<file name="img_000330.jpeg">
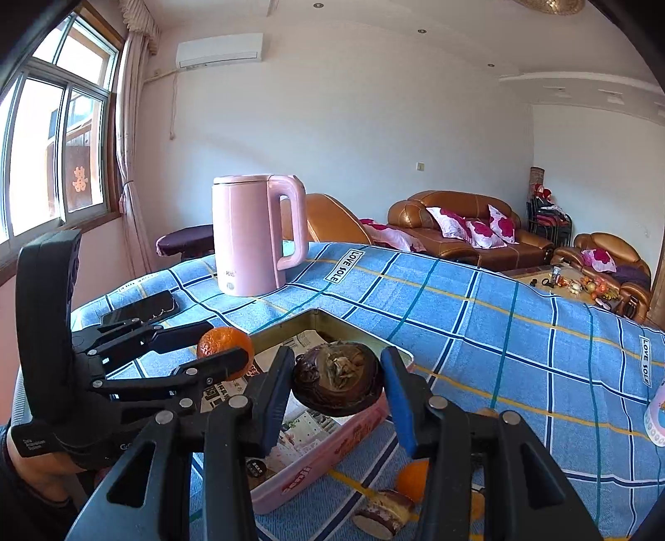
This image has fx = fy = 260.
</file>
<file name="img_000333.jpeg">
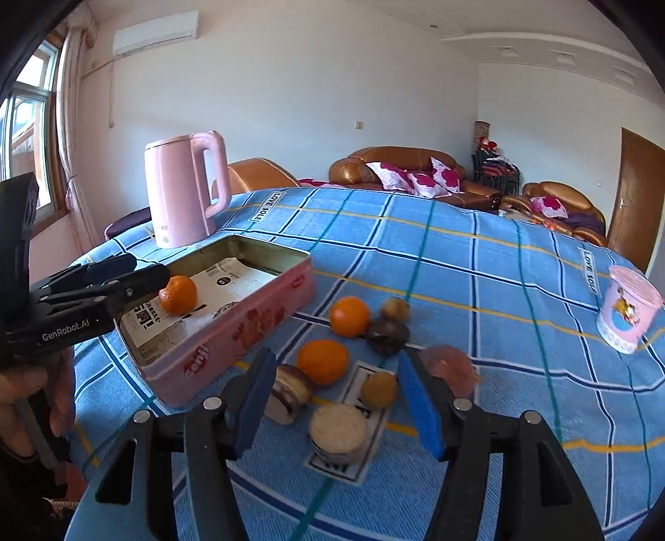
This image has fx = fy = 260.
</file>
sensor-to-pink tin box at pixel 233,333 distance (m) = 0.19
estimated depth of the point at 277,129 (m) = 2.02
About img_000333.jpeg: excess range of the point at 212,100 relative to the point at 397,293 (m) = 1.29
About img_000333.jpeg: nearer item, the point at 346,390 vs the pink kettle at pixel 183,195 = point at 346,390
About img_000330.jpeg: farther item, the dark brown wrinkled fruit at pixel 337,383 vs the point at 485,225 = point at 485,225
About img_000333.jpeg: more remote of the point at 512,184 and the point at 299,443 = point at 512,184
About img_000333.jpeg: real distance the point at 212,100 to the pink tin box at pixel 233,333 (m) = 2.37
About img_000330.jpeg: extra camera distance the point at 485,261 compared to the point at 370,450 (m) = 1.80
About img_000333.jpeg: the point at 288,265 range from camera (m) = 0.30
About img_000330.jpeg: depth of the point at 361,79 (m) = 1.89
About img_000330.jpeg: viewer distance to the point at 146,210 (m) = 1.76
